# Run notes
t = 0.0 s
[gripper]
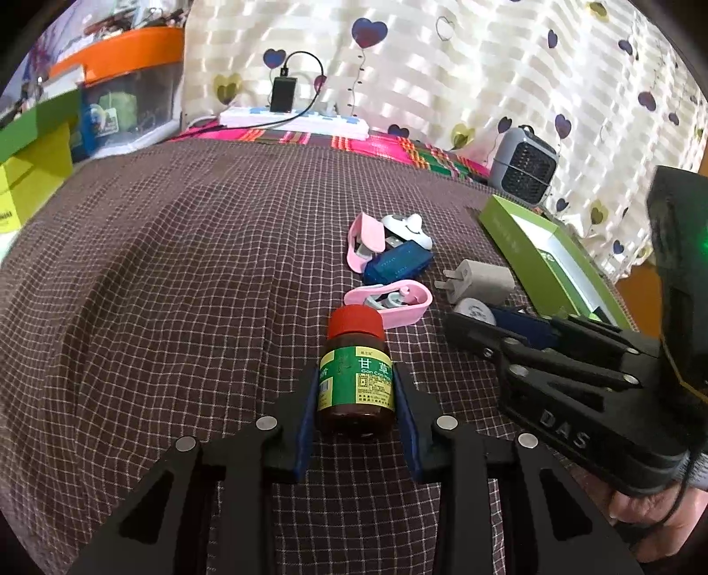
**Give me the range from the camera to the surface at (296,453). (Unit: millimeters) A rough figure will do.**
Looks like 68 mm.

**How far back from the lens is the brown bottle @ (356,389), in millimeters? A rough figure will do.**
It's 92 mm away.

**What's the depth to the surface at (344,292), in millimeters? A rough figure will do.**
Roughly 161 mm.

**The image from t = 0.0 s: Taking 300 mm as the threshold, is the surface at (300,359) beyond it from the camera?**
no

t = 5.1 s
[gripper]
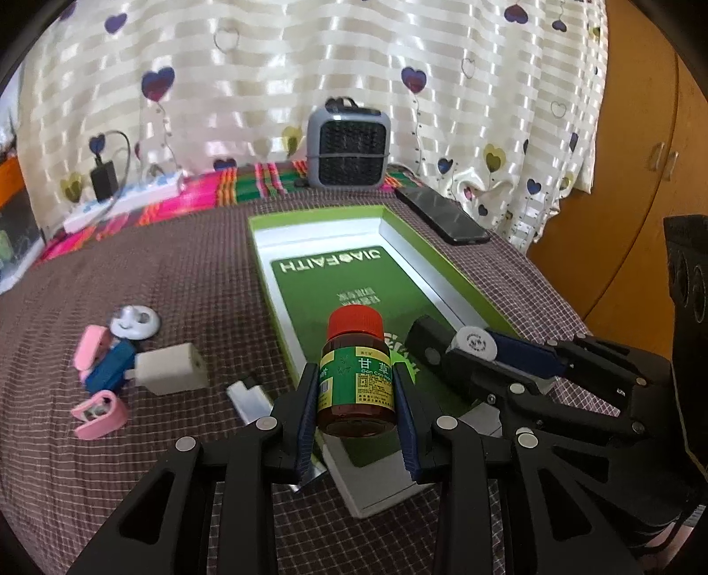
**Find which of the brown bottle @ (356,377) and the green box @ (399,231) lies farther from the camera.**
The green box is the farther one.

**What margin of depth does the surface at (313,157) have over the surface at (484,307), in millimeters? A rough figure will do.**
By about 142 mm.

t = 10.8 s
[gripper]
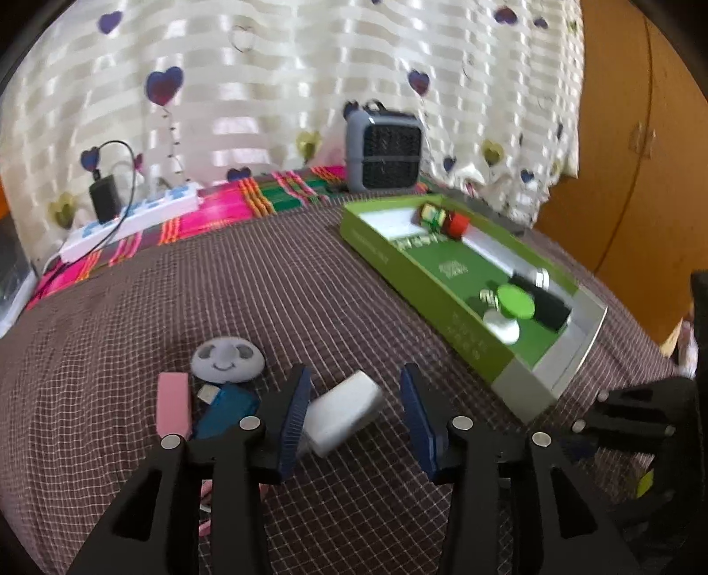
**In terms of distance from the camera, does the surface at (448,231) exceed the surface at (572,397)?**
yes

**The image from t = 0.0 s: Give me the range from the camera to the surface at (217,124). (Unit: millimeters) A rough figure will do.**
Close to 345 mm.

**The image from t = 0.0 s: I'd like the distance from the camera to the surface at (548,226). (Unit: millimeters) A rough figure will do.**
294 mm.

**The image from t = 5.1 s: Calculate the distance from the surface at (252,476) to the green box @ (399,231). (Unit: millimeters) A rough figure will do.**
It comes to 251 mm.

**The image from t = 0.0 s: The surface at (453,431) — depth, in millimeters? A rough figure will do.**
71 mm from the camera.

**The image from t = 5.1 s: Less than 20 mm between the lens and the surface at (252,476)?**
no

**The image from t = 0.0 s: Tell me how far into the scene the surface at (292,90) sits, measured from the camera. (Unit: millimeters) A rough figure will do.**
Roughly 336 mm from the viewpoint.

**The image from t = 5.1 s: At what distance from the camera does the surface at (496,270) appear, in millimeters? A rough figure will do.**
Somewhere near 278 mm.

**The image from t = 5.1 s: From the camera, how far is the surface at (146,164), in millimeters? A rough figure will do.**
356 mm.

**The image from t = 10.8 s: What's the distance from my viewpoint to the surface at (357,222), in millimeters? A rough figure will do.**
Close to 234 mm.

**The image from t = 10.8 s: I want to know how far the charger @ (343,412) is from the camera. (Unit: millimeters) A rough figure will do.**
About 112 mm.

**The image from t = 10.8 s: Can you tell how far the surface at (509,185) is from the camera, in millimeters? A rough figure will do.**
It's 631 mm away.

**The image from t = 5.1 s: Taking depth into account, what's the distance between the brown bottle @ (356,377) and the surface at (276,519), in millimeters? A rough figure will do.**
Estimated: 92 mm.

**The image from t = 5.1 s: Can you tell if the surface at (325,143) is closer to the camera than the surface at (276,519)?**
no

